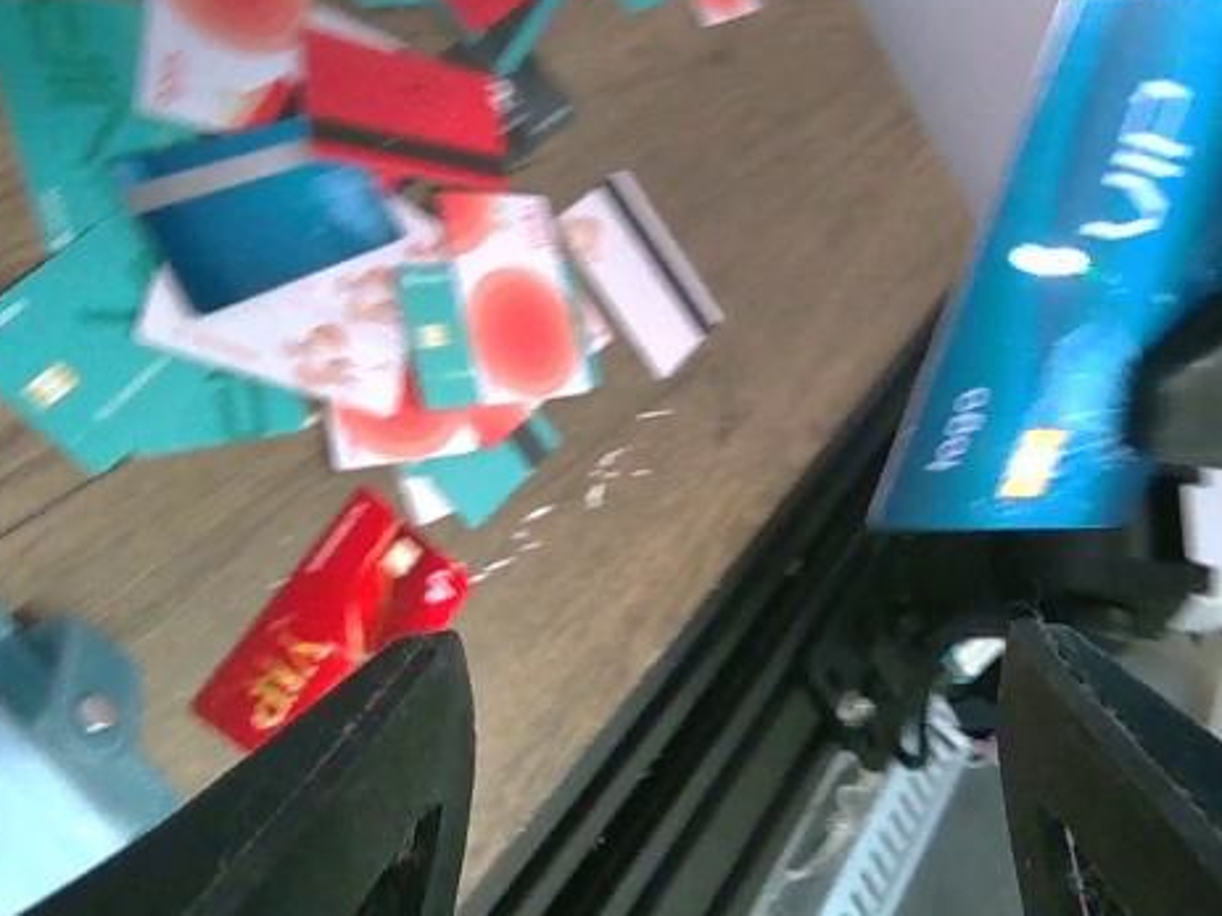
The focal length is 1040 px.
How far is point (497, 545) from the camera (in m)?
0.38
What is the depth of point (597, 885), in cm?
37.4
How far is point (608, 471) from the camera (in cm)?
42.7
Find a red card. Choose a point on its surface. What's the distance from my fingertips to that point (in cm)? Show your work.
Where the fingertips would meet: at (737, 689), depth ≈ 9.5 cm
Red card: at (394, 112), depth ≈ 39.8 cm
Ahead = object depth - fingertip depth = 39.8 - 9.5 = 30.3 cm
Right of the fingertips ≈ -13.0 cm
Down from the fingertips ≈ -11.2 cm
Distance = sqrt(ahead^2 + right^2 + down^2) = sqrt(30.3^2 + (-13.0)^2 + (-11.2)^2) = 34.8 cm
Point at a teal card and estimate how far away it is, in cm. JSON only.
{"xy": [62, 54], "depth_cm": 31.7}
